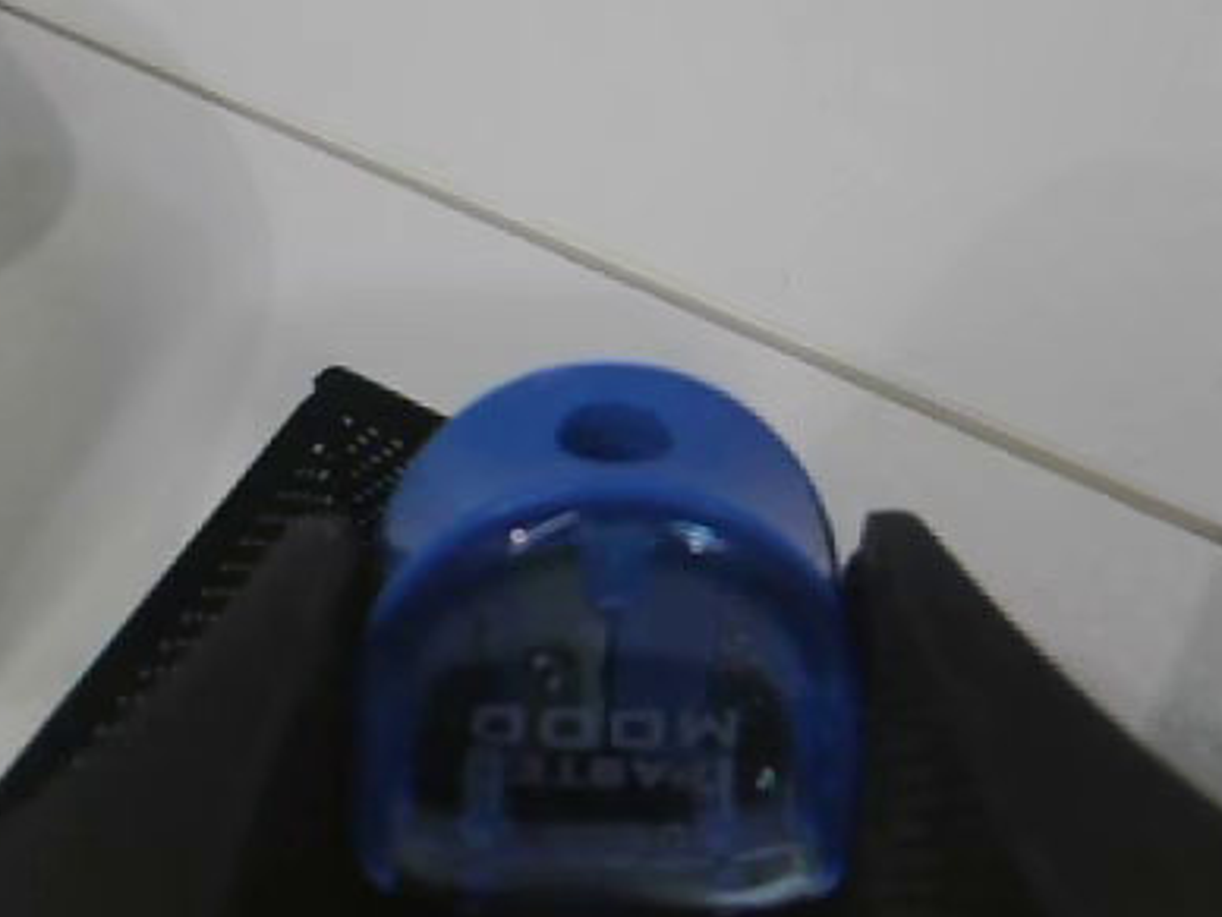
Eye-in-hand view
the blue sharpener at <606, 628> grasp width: 3.1 centimeters
